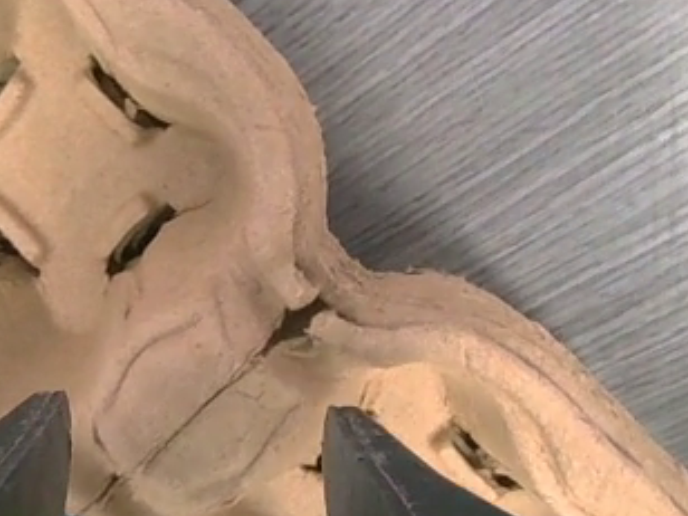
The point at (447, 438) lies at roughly 0.19 m from the camera.
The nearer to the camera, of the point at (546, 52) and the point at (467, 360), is the point at (467, 360).
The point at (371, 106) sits 0.21 m from the camera.
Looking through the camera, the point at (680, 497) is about 0.15 m away.
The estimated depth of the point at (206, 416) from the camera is 0.15 m.
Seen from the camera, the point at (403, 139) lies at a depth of 0.21 m.
